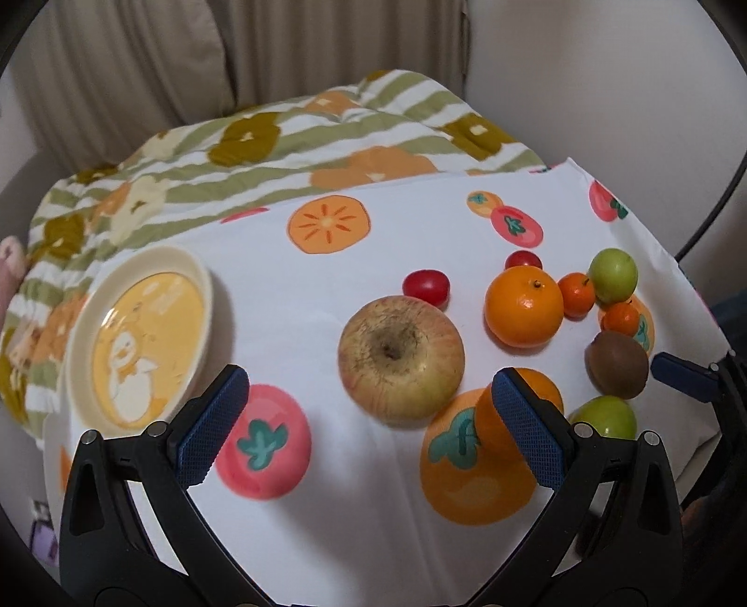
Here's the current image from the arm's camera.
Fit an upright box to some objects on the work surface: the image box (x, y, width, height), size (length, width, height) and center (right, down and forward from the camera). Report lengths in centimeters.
- orange fruit: [484, 266, 80, 82], [5.2, 5.1, 4.8], [10.5, 1.0, 18.7] cm

